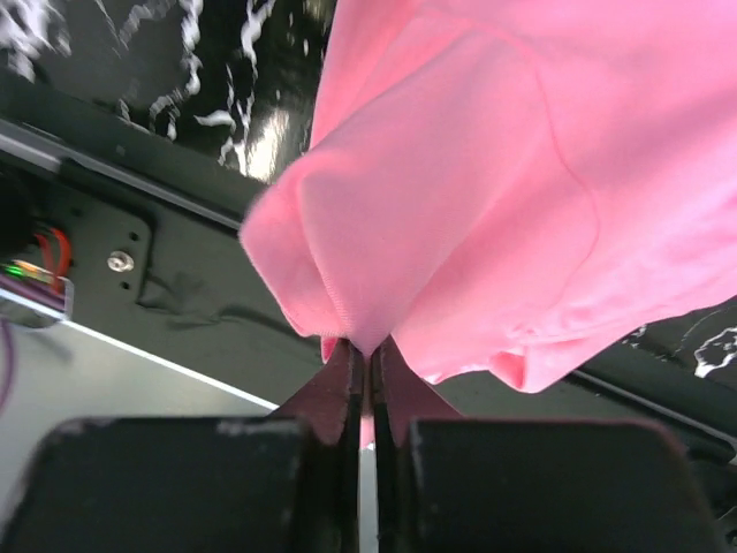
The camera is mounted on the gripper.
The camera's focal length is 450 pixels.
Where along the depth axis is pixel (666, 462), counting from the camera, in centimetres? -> Roughly 3.2cm.
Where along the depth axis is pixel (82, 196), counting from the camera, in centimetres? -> Roughly 28.9cm.
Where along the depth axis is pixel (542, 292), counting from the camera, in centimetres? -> Roughly 23.4cm.
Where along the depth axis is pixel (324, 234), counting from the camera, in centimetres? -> Roughly 14.2cm.
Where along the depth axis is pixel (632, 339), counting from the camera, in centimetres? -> Roughly 29.7cm.
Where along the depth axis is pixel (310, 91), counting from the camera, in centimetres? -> Roughly 25.2cm.
